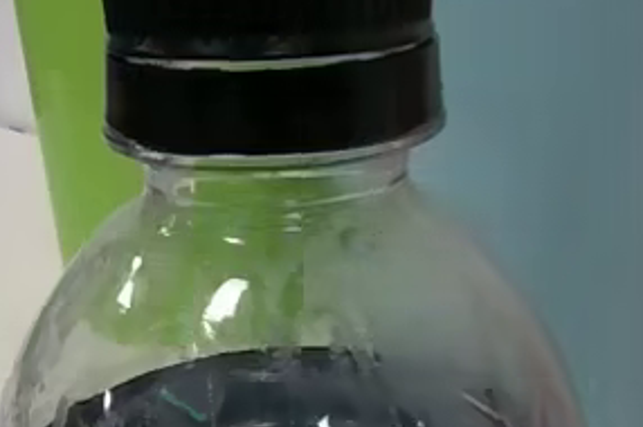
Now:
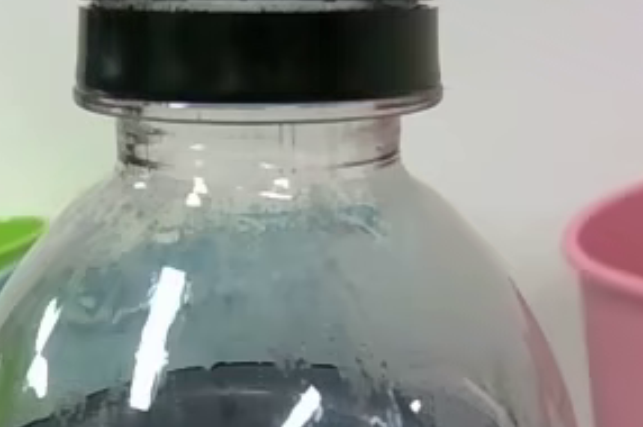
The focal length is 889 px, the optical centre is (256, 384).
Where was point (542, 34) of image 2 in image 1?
out of view
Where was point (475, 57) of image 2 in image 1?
out of view
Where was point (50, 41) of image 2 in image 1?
out of view
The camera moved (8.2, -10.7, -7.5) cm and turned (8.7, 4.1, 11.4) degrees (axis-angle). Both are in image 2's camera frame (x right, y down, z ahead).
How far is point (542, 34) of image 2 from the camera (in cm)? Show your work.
In image 1: out of view, so can't triangulate
Depth ≈ 34.4 cm
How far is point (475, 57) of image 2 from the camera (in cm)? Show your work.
In image 1: out of view, so can't triangulate
Depth ≈ 36.4 cm
